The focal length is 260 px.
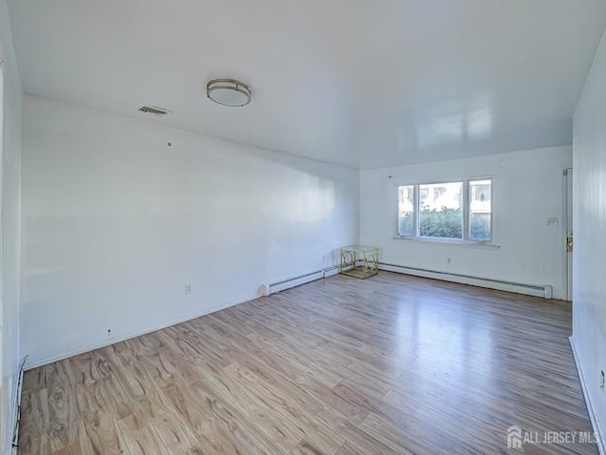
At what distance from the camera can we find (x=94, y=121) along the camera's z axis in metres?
2.60

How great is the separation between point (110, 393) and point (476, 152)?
5.60 meters

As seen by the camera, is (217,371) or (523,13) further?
(217,371)

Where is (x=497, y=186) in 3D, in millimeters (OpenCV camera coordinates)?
(3358, -706, 4509)

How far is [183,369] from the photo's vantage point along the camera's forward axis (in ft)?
7.68

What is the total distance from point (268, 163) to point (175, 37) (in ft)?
9.05

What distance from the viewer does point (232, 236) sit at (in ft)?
12.5

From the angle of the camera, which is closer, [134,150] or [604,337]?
[604,337]

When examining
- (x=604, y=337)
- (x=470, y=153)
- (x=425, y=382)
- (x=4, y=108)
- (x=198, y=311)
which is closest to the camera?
(x=4, y=108)

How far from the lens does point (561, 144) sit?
3885mm

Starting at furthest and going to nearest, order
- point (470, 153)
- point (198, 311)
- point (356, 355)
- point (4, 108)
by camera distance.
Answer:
point (470, 153) → point (198, 311) → point (356, 355) → point (4, 108)

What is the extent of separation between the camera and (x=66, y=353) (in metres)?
2.49

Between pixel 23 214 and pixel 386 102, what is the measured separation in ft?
10.8

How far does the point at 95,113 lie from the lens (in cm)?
261

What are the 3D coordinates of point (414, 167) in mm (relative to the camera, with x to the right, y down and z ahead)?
(2349, -1257, 5486)

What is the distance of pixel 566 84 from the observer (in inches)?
80.4

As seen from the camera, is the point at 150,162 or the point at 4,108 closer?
the point at 4,108

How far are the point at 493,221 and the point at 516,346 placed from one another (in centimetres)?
260

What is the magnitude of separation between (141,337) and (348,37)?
338cm

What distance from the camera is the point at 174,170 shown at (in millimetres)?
3179

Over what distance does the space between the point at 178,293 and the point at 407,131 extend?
3473 millimetres

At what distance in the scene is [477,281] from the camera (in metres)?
4.73

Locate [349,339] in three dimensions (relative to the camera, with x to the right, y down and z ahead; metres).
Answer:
(0.51, 1.23, 2.88)
